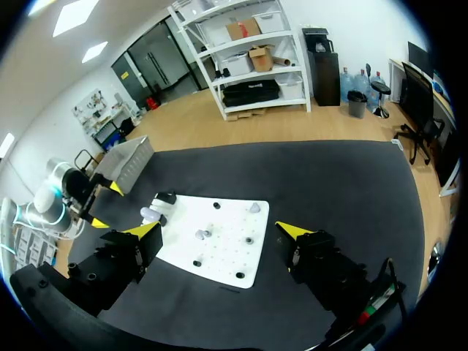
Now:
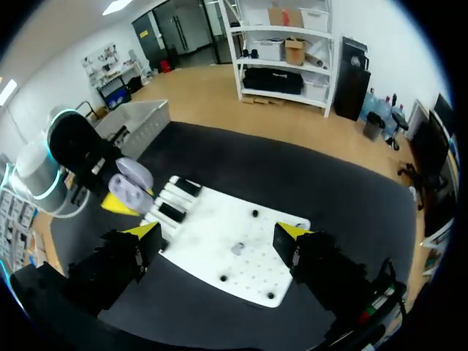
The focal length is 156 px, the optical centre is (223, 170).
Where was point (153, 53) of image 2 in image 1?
[137, 93]
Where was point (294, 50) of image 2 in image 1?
[259, 58]
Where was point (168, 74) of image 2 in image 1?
[156, 110]
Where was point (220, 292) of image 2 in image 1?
[198, 278]
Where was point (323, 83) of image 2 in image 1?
[297, 80]
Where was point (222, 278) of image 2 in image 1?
[195, 263]
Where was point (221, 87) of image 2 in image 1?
[206, 112]
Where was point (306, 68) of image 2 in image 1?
[276, 71]
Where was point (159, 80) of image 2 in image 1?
[149, 117]
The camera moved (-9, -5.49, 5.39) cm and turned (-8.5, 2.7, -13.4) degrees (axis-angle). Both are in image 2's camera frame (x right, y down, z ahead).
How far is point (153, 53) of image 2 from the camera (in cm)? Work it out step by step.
Match in image 1: (137, 93)
Lens distortion: too large to triangulate
Estimated depth ≈ 322.4 cm
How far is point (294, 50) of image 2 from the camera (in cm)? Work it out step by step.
Match in image 1: (259, 58)
Lens distortion: too large to triangulate
Estimated depth ≈ 102.7 cm
